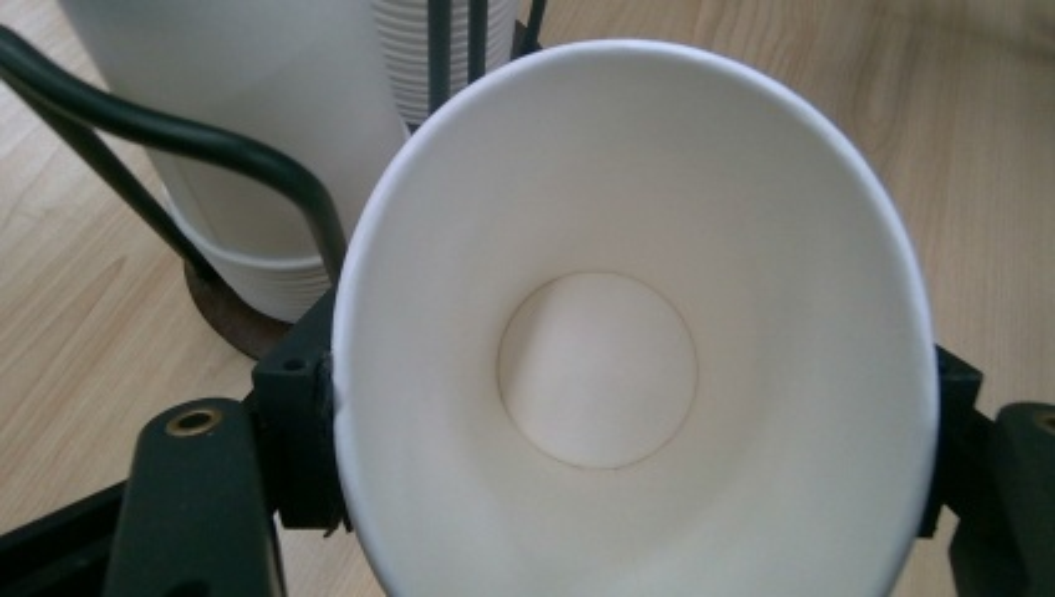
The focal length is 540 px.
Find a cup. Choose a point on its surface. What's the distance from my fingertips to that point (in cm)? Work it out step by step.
Where the fingertips would meet: pixel (575, 308), depth ≈ 11.2 cm
Cup: pixel (623, 374), depth ≈ 13.3 cm
Forward = object depth - fingertip depth = 13.3 - 11.2 = 2.1 cm
Right of the fingertips ≈ 1.4 cm
Down from the fingertips ≈ 1.7 cm
Straight-line distance = √(forward² + right² + down²) = √(2.1² + 1.4² + 1.7²) = 3.0 cm
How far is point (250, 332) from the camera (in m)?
0.196
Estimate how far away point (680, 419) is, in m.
0.126
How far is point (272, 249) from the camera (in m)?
0.152
